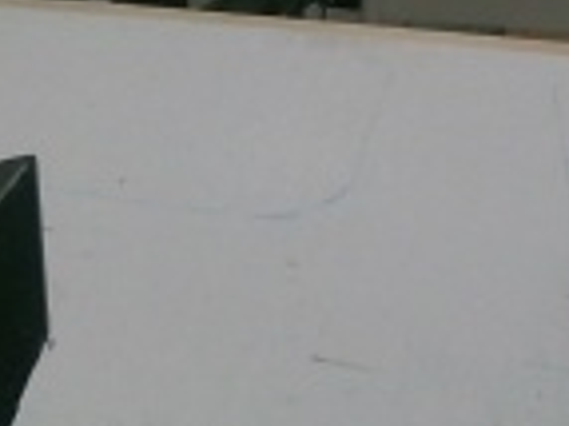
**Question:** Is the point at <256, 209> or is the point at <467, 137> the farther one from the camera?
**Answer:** the point at <467, 137>

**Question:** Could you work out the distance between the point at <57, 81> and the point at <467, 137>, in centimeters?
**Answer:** 17.9 cm

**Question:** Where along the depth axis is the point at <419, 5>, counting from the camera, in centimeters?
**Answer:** 179.6 cm

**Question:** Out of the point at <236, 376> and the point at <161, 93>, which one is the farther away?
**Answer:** the point at <161, 93>

